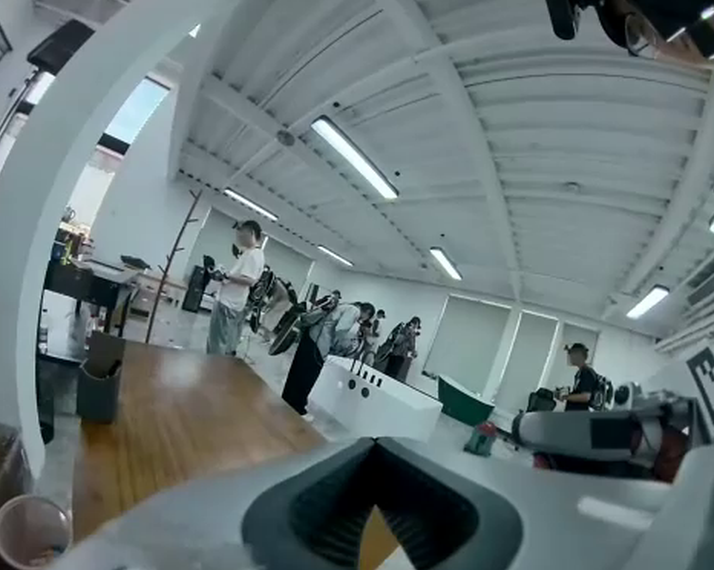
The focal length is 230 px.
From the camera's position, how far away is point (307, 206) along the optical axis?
13.653ft

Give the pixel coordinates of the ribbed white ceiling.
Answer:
(512, 75)

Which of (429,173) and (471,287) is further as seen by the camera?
(471,287)

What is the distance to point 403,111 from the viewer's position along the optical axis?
1756 mm

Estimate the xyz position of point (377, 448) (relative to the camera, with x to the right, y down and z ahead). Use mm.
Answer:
(9, 71, 85)

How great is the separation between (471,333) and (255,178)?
4.860 metres

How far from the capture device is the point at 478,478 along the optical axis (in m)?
0.054

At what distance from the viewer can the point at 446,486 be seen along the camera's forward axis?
5.4cm

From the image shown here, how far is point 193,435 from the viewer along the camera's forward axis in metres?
0.378

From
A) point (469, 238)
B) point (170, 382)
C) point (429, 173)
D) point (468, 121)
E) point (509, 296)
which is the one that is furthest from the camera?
point (509, 296)

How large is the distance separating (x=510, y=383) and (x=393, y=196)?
392.6 centimetres

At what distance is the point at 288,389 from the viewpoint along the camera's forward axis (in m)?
1.916

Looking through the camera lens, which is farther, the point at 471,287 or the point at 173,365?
the point at 471,287

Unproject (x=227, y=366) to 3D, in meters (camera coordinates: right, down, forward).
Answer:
(-0.532, 0.321, 0.836)

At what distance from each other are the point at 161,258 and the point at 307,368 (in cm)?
439.0

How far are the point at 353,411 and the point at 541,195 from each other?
113.93 inches

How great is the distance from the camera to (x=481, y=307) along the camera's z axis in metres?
4.218

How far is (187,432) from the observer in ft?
1.242
